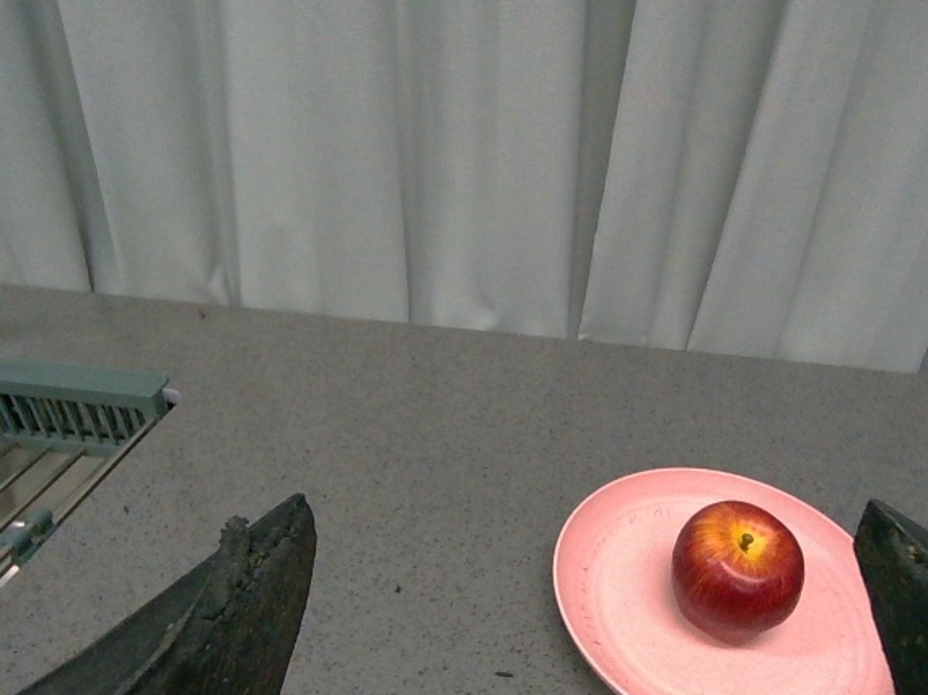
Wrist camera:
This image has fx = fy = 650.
**The apple at <736, 567>: still ahead of the fingertips after they advance 300 millimetres in the direction they face? Answer in JSON.**
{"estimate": false}

**Quick one: lateral offset from the jaws to the apple at <736, 567> in millimeters? Answer in JSON. Positive means right.**
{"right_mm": 118}

**From the wrist camera's point of view, how high or low is the apple at <736, 567> relative to the gripper's aim in millimeters? Answer in JSON. Use signs: + is down.**
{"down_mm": 210}

